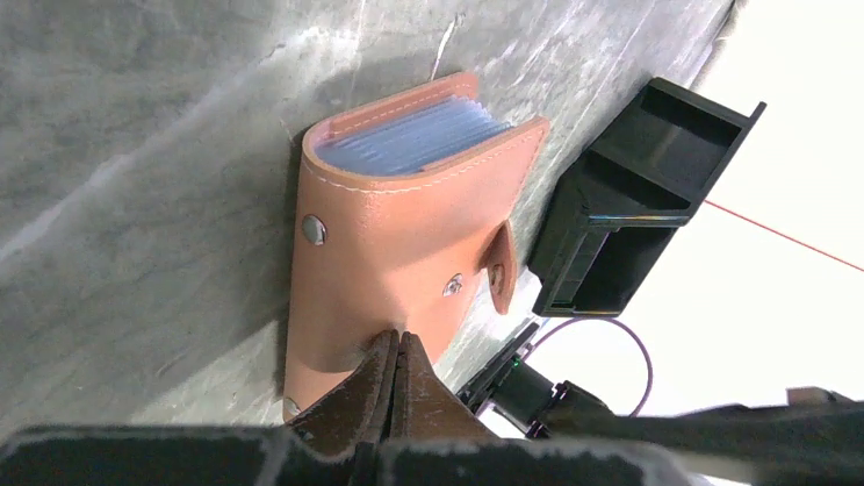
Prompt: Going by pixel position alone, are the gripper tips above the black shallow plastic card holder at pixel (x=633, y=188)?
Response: no

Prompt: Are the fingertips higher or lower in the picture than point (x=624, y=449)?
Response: higher

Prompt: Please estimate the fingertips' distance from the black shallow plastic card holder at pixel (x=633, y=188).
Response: about 8.8 inches

